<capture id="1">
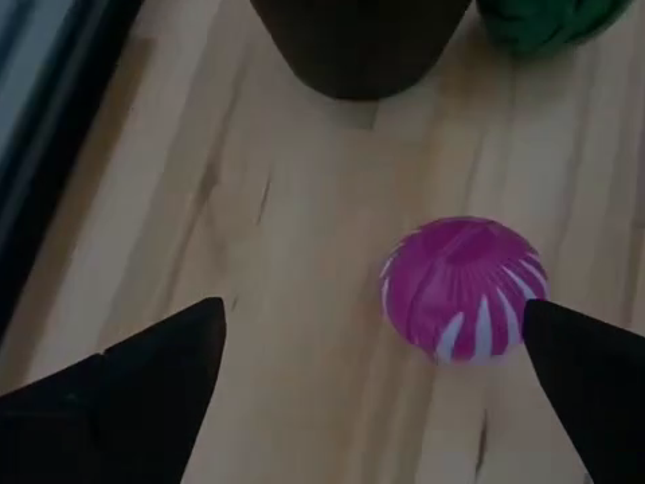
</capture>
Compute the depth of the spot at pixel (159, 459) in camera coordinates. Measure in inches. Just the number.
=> 3.0
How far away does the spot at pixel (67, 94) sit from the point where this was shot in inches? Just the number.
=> 7.9
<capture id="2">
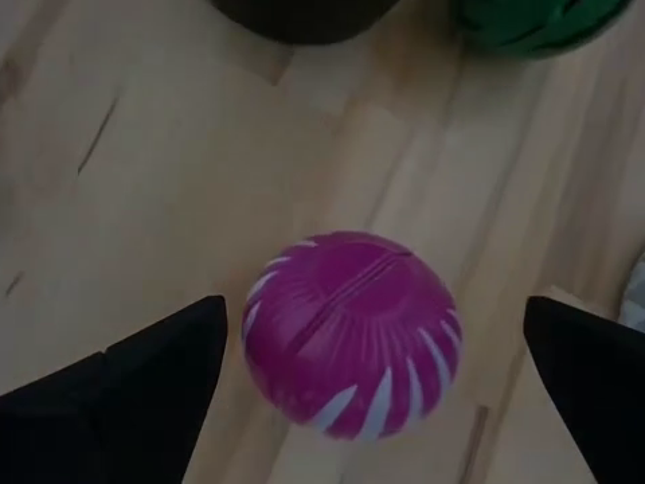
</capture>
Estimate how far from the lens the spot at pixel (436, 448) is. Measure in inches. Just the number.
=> 5.6
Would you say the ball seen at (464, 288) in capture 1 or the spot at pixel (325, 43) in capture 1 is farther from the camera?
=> spot at pixel (325, 43) in capture 1
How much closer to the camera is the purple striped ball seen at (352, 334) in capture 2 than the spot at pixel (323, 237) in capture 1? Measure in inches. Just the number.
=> 3.6
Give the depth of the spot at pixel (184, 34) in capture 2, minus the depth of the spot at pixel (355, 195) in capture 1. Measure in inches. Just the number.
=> -2.0
